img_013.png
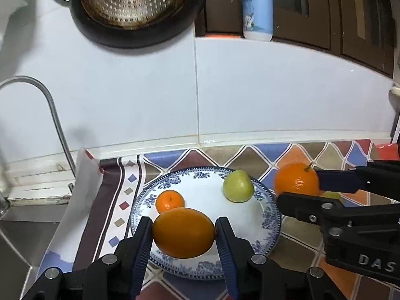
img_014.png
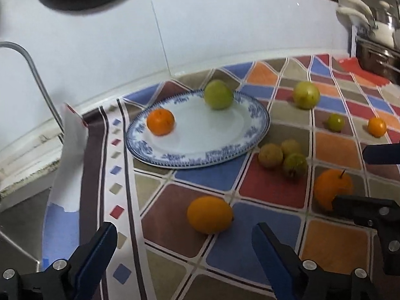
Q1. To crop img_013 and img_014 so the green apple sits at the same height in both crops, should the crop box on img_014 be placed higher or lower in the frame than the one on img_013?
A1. higher

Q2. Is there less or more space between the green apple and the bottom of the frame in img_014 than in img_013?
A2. more

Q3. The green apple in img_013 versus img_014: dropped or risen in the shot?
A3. dropped

